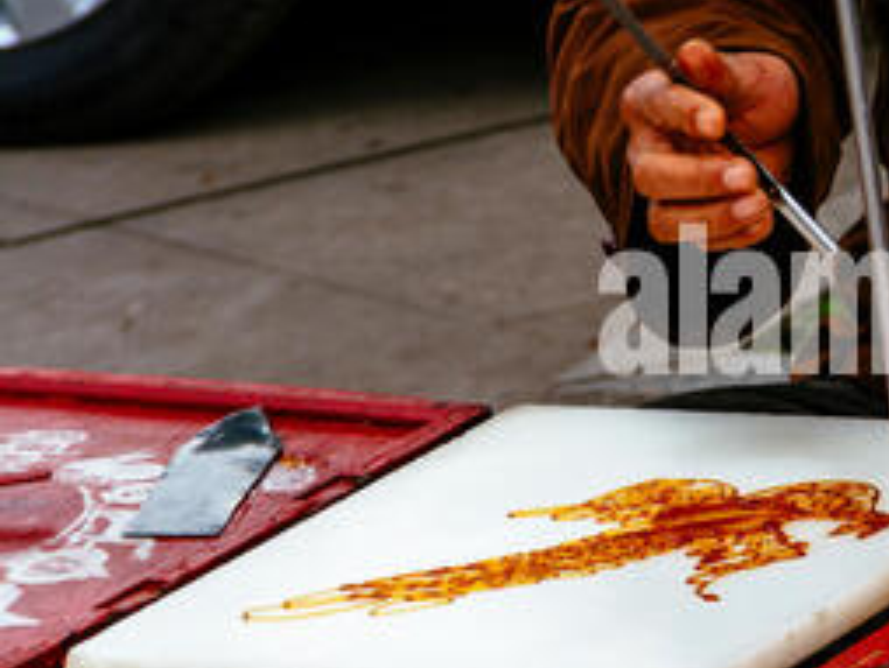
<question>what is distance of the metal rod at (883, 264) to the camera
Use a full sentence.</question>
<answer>Seen from the camera, the metal rod at (883, 264) lies at a depth of 5.8 feet.</answer>
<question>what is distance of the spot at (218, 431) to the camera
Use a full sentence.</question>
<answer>Seen from the camera, the spot at (218, 431) lies at a depth of 6.8 feet.</answer>
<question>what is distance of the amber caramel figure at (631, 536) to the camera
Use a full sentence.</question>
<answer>Seen from the camera, the amber caramel figure at (631, 536) lies at a depth of 6.3 feet.</answer>
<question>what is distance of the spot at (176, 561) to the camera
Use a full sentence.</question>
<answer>Seen from the camera, the spot at (176, 561) lies at a depth of 6.3 feet.</answer>
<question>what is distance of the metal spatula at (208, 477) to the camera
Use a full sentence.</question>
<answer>Seen from the camera, the metal spatula at (208, 477) lies at a depth of 6.6 feet.</answer>
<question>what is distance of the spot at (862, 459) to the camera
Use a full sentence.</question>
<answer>Seen from the camera, the spot at (862, 459) lies at a depth of 6.6 feet.</answer>
